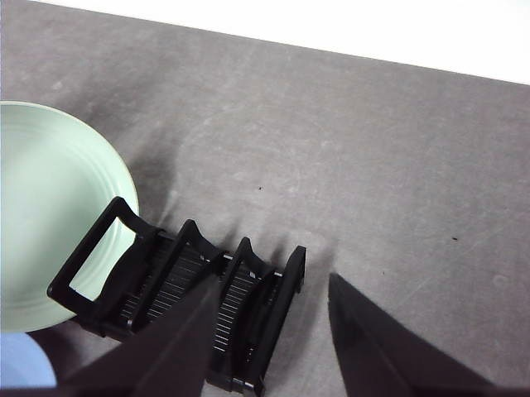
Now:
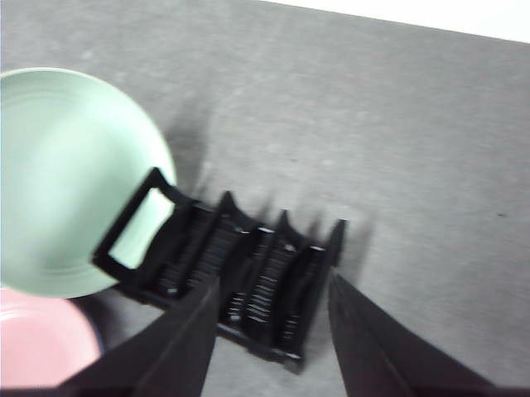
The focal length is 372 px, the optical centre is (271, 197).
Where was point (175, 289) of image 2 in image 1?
[133, 322]
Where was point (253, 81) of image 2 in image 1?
[221, 111]
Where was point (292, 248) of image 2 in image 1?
[255, 275]
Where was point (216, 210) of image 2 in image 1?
[178, 238]
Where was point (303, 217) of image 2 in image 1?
[267, 243]
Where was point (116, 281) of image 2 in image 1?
[74, 314]
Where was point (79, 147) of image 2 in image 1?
[42, 179]
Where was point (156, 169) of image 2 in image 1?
[120, 199]
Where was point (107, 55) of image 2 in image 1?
[77, 86]
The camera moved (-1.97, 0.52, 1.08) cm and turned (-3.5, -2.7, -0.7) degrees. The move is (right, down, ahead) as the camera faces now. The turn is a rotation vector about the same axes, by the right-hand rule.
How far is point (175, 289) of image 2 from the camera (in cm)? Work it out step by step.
Match in image 1: (133, 322)
Lens distortion: small
Corrected for the turn = (133, 322) rotated by (3.5, 2.7, 0.7) degrees = (154, 294)
Parallax in x = 154 − 175 = -21 px
Pixels from centre = 154 − 271 = -117 px
Depth = (focal length × move right − pixels from centre × move ahead) ÷ parallax = (372 × (-1.97) − (-117) × 1.08) ÷ (-21) = (-732.84 − (-126.36)) ÷ (-21) = -606.48 ÷ (-21) = 28.9 cm
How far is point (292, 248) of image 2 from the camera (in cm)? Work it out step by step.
Match in image 1: (255, 275)
Lens distortion: small
Corrected for the turn = (255, 275) rotated by (3.5, 2.7, 0.7) degrees = (272, 251)
Parallax in x = 272 − 292 = -20 px
Pixels from centre = 272 − 271 = 1 px
Depth = (focal length × move right − pixels from centre × move ahead) ÷ parallax = (372 × (-1.97) − 1 × 1.08) ÷ (-20) = (-732.84 − 1.08) ÷ (-20) = -733.92 ÷ (-20) = 36.7 cm
